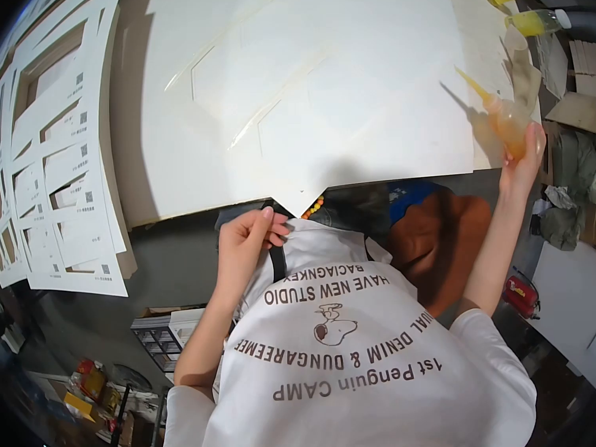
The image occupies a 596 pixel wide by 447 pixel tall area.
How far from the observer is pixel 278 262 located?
0.348 meters

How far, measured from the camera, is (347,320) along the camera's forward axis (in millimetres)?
225

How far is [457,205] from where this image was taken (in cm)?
62.9

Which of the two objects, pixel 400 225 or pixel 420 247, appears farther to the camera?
pixel 400 225

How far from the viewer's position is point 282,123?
0.278m

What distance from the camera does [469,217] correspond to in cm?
58.4

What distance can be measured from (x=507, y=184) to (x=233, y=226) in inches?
15.54

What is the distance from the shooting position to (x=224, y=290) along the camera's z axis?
0.952 feet

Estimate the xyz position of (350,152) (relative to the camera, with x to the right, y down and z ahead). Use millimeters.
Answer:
(64, -89, 290)

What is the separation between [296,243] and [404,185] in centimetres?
71.6

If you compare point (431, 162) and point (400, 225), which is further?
point (400, 225)

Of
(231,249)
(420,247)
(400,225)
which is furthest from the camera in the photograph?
(400,225)

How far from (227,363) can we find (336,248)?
8.55 inches

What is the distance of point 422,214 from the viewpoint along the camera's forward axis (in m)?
0.684

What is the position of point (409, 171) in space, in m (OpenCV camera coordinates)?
(0.155, -0.074, 0.309)

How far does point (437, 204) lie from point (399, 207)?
17.0 centimetres

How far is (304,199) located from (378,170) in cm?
10.4

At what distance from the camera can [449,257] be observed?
23.12 inches

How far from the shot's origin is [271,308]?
25.3 centimetres

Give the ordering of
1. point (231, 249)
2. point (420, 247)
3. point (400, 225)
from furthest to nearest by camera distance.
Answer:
point (400, 225)
point (420, 247)
point (231, 249)

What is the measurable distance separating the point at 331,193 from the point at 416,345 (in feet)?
0.937

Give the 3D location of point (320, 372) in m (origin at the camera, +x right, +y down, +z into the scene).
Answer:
(0.016, 0.130, 0.182)
